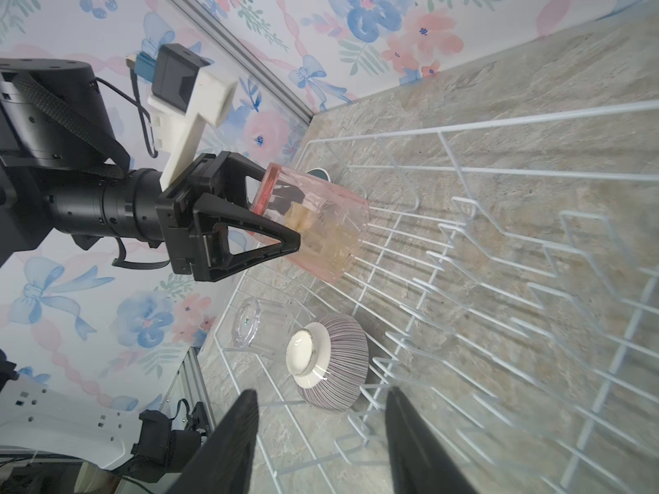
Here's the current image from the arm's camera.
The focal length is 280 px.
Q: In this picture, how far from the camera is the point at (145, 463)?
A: 448 millimeters.
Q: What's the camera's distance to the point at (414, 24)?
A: 435 millimeters.
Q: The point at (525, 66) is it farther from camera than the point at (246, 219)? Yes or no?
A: Yes.
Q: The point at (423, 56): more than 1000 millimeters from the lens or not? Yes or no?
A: No.
